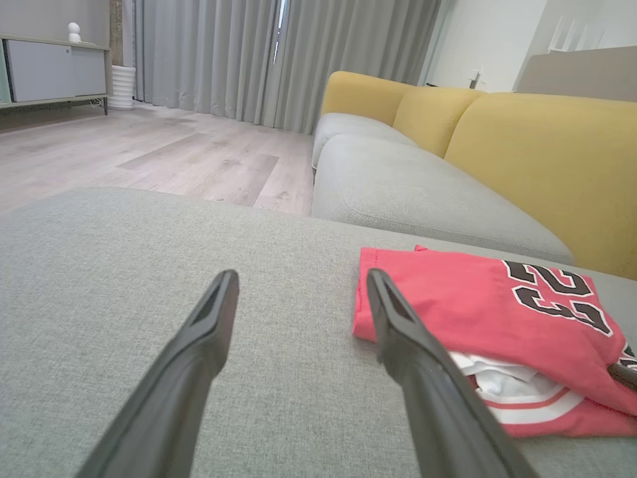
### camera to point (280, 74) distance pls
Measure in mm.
3400 mm

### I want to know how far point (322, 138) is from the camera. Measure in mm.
1819 mm

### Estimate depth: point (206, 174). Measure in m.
1.715 m

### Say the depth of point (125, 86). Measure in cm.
274.0 cm

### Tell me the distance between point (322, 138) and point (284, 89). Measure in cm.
197.4 cm

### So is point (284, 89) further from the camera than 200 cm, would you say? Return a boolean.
true

